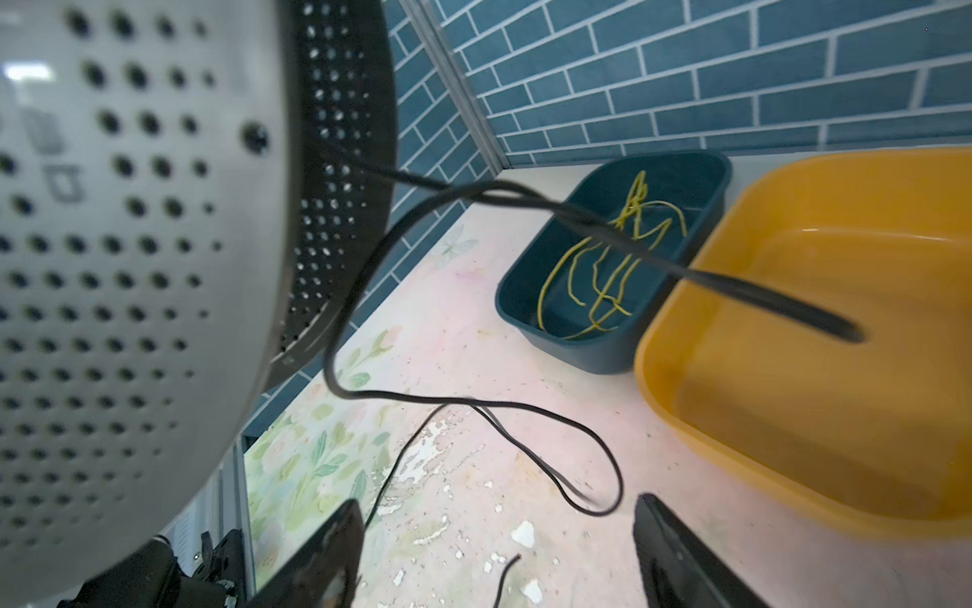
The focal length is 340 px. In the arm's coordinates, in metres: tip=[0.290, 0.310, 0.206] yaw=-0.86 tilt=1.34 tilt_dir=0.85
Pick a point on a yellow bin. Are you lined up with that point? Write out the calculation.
Yellow bin: pixel (842, 425)
Spot straight below the gripper: (490, 514)
Offset right in the image ≈ 0.149 m
Offset up in the image ≈ 0.079 m
Image right, in the arm's axes = (cos(yaw), sin(yaw)) = (cos(-0.86), sin(-0.86)) = (0.652, -0.758)
Image up, in the arm's axes = (-sin(yaw), cos(yaw)) = (0.758, 0.652)
Move = offset right × image right + offset up × image up = 0.149 × (0.652, -0.758) + 0.079 × (0.758, 0.652) = (0.157, -0.061) m
Target = tip + move = (0.290, 0.310) + (0.157, -0.061) = (0.447, 0.249) m
Length of the move = √(0.157² + (-0.061)²) = 0.168 m
Lined up (within 0.02 m)? 0.168 ≥ 0.02, so no
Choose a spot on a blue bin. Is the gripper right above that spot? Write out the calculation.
Blue bin: pixel (686, 178)
Spot straight below the gripper: (490, 514)
Offset right in the image ≈ 0.163 m
Offset up in the image ≈ 0.330 m
Image right, in the arm's axes = (cos(yaw), sin(yaw)) = (cos(-0.86), sin(-0.86)) = (0.652, -0.758)
Image up, in the arm's axes = (-sin(yaw), cos(yaw)) = (0.758, 0.652)
Move = offset right × image right + offset up × image up = 0.163 × (0.652, -0.758) + 0.330 × (0.758, 0.652) = (0.356, 0.092) m
Target = tip + move = (0.290, 0.310) + (0.356, 0.092) = (0.646, 0.402) m
Length of the move = √(0.356² + 0.092²) = 0.368 m
Lined up (within 0.02 m)? 0.368 ≥ 0.02, so no
